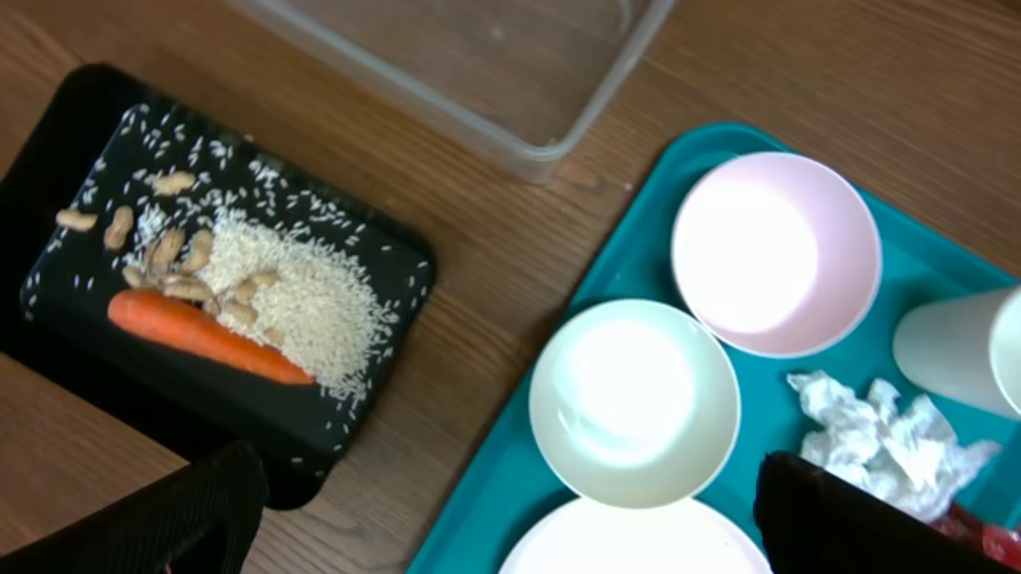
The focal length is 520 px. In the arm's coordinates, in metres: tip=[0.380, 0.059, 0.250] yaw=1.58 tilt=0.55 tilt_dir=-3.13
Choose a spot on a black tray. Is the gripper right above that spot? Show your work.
Black tray: pixel (197, 404)
Going straight down, the gripper lands at: (510, 375)
Offset right in the image ~ -0.210 m
Offset up in the image ~ -0.022 m
Image right, in the arm's axes = (cos(yaw), sin(yaw)) = (cos(1.58), sin(1.58)) = (-0.009, 1.000)
Image up, in the arm's axes = (-sin(yaw), cos(yaw)) = (-1.000, -0.009)
Move = offset right * image right + offset up * image up = -0.210 * (-0.009, 1.000) + (-0.022) * (-1.000, -0.009) = (0.024, -0.210) m
Goal = tip + move = (0.380, 0.059) + (0.024, -0.210) = (0.404, -0.151) m
Distance to move = sqrt(0.024**2 + (-0.210)**2) = 0.211 m
Lined up (within 0.02 m)? 0.211 >= 0.02, so no
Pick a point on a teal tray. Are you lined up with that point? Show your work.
Teal tray: pixel (508, 491)
Going straight down, the gripper lands at: (510, 375)
Offset right in the image ~ -0.001 m
Offset up in the image ~ -0.076 m
Image right, in the arm's axes = (cos(yaw), sin(yaw)) = (cos(1.58), sin(1.58)) = (-0.009, 1.000)
Image up, in the arm's axes = (-sin(yaw), cos(yaw)) = (-1.000, -0.009)
Move = offset right * image right + offset up * image up = -0.001 * (-0.009, 1.000) + (-0.076) * (-1.000, -0.009) = (0.076, 0.000) m
Goal = tip + move = (0.380, 0.059) + (0.076, 0.000) = (0.456, 0.059) m
Distance to move = sqrt(0.076**2 + 0.000**2) = 0.076 m
Lined up (within 0.02 m)? 0.076 >= 0.02, so no
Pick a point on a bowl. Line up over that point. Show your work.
Bowl: pixel (632, 396)
Going straight down, the gripper lands at: (510, 375)
Offset right in the image ~ 0.078 m
Offset up in the image ~ -0.012 m
Image right, in the arm's axes = (cos(yaw), sin(yaw)) = (cos(1.58), sin(1.58)) = (-0.009, 1.000)
Image up, in the arm's axes = (-sin(yaw), cos(yaw)) = (-1.000, -0.009)
Move = offset right * image right + offset up * image up = 0.078 * (-0.009, 1.000) + (-0.012) * (-1.000, -0.009) = (0.011, 0.078) m
Goal = tip + move = (0.380, 0.059) + (0.011, 0.078) = (0.391, 0.137) m
Distance to move = sqrt(0.011**2 + 0.078**2) = 0.079 m
Lined up before moving (within 0.02 m)? 0.079 >= 0.02, so no
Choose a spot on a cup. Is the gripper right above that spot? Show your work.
Cup: pixel (959, 334)
Going straight down, the gripper lands at: (510, 375)
Offset right in the image ~ 0.242 m
Offset up in the image ~ 0.029 m
Image right, in the arm's axes = (cos(yaw), sin(yaw)) = (cos(1.58), sin(1.58)) = (-0.009, 1.000)
Image up, in the arm's axes = (-sin(yaw), cos(yaw)) = (-1.000, -0.009)
Move = offset right * image right + offset up * image up = 0.242 * (-0.009, 1.000) + 0.029 * (-1.000, -0.009) = (-0.031, 0.242) m
Goal = tip + move = (0.380, 0.059) + (-0.031, 0.242) = (0.349, 0.301) m
Distance to move = sqrt((-0.031)**2 + 0.242**2) = 0.244 m
Lined up (within 0.02 m)? 0.244 >= 0.02, so no
